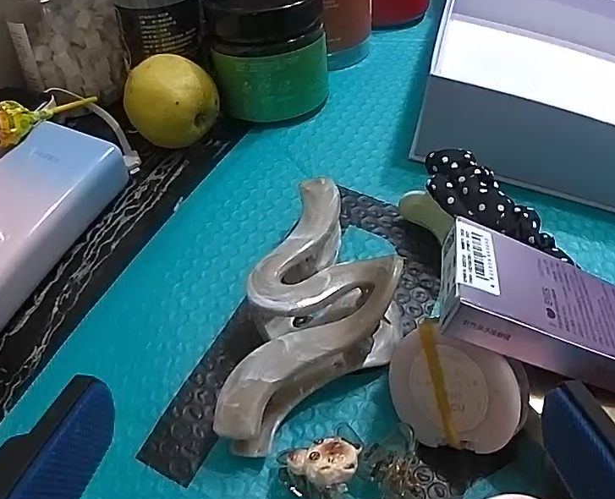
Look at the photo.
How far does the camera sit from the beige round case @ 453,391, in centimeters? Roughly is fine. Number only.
17
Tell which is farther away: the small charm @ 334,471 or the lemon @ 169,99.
lemon
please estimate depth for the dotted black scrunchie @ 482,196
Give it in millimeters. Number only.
221
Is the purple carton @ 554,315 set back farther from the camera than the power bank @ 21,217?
nope
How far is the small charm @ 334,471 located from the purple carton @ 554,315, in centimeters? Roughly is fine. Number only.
9
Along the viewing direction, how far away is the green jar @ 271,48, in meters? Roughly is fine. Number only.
0.28
